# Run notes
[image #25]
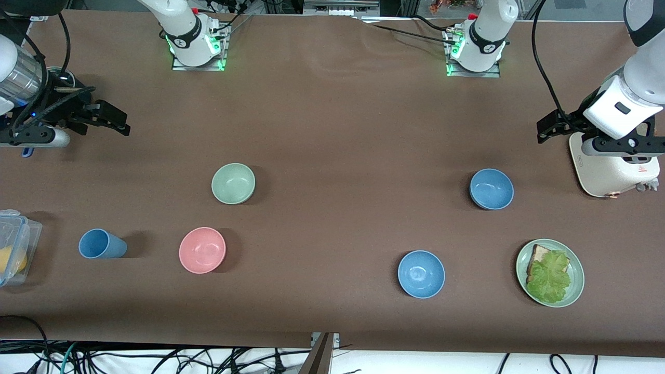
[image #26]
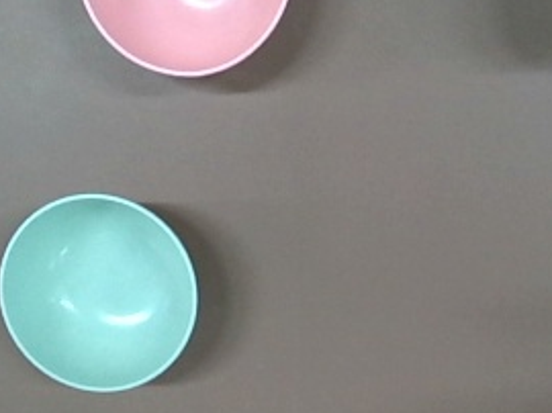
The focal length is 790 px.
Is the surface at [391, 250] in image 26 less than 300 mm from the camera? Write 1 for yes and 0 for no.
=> 0
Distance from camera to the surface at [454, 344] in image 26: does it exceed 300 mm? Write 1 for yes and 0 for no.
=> 1
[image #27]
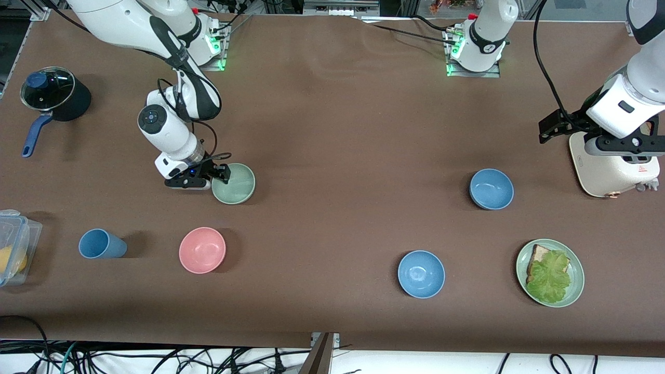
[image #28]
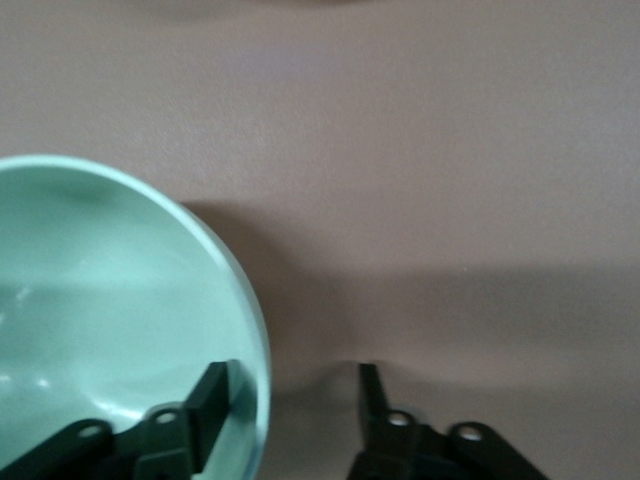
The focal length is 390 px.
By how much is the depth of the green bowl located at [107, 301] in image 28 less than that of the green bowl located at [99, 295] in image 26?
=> 420 mm.
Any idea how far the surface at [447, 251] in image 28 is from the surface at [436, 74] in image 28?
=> 70 mm.
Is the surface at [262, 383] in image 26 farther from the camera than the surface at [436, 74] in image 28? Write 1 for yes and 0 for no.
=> 1
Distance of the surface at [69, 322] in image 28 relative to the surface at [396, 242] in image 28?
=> 140 mm.
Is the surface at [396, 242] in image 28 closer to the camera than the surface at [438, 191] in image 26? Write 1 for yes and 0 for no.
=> 1
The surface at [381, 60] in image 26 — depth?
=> 551 mm.
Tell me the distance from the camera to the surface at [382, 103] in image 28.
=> 155 mm.
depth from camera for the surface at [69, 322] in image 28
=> 163 mm.
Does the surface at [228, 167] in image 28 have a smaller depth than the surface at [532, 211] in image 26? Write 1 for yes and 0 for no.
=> 1
